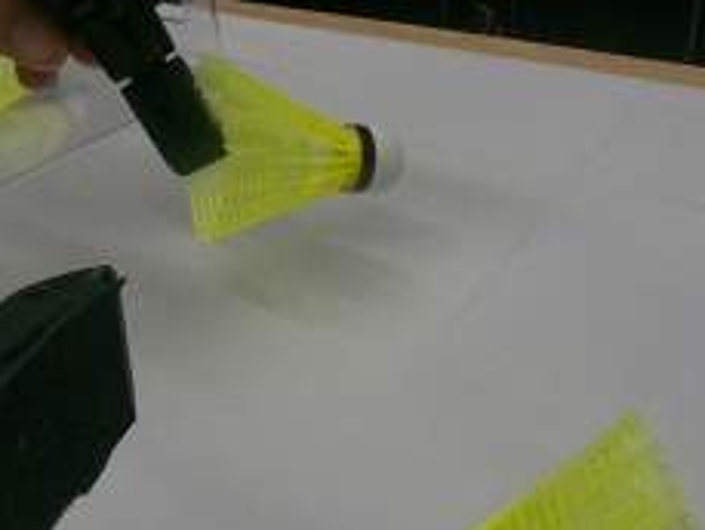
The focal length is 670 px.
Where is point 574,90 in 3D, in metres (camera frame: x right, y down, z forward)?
(0.140, -0.109, 0.413)

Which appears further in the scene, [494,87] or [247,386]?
[494,87]

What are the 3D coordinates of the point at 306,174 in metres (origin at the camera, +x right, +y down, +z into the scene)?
(-0.017, -0.034, 0.252)

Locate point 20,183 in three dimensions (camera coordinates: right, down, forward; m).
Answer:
(-0.173, -0.042, 0.361)

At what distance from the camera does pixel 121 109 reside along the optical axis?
15.96 inches

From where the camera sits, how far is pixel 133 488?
7.74 inches

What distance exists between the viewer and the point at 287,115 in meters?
0.25

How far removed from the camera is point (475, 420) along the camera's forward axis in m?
0.21

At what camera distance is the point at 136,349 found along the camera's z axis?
0.810ft

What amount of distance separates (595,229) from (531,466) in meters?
0.13

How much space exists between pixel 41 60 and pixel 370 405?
15.0 cm

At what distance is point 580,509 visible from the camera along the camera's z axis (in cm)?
12.4

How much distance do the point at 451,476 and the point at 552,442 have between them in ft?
0.11

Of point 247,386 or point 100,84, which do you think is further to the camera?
point 100,84

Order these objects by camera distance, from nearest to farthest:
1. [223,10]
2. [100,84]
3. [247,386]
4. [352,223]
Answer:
[247,386], [352,223], [100,84], [223,10]

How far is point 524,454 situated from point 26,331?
159 millimetres

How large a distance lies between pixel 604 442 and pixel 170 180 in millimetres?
273

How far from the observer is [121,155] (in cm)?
38.0

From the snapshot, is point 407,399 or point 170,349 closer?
point 407,399

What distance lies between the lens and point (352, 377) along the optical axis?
22.6 cm

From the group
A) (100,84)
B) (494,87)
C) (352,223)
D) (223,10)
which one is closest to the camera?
(352,223)

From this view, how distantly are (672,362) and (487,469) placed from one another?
8.0 centimetres

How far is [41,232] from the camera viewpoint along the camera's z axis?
1.047 ft
